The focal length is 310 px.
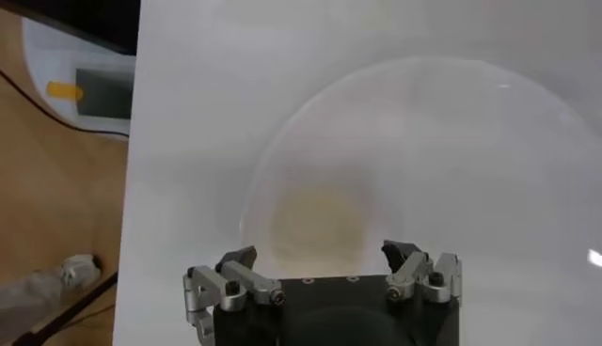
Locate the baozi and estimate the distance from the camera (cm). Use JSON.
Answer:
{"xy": [318, 218], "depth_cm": 27.6}

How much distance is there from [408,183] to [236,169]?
0.156 meters

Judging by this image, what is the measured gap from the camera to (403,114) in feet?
0.890

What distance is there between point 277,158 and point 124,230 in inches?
6.15

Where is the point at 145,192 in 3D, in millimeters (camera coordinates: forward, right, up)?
(284, -146, -12)

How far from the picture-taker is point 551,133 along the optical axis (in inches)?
10.32

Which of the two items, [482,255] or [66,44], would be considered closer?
[482,255]

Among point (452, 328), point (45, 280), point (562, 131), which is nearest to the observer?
point (452, 328)

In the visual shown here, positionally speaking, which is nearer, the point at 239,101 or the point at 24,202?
the point at 239,101

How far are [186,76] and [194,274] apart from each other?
0.190 meters

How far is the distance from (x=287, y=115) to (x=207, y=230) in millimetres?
129

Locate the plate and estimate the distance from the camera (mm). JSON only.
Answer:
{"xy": [527, 122], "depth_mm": 264}

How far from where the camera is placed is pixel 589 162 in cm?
26.2

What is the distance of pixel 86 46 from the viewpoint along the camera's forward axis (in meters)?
0.778

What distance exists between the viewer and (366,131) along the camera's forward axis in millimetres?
273

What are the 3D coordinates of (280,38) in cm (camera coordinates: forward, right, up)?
(28.4, -2.1, 12.9)

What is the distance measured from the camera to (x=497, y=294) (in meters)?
0.273

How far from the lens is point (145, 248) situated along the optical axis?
0.934 ft

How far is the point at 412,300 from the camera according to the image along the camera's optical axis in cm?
14.6
